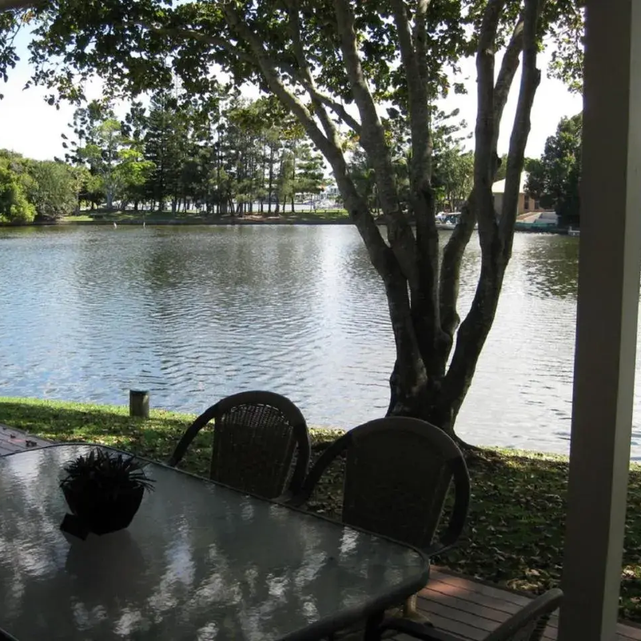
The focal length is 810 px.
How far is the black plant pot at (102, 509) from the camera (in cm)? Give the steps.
Edge pixels: (62, 491), (144, 491)
Real size: about 18.4 cm
Apparent size = 144 - 62 = 82 px
Depth = focal length * real size / apparent size = 810 * 18.4 / 82 = 181.8 cm
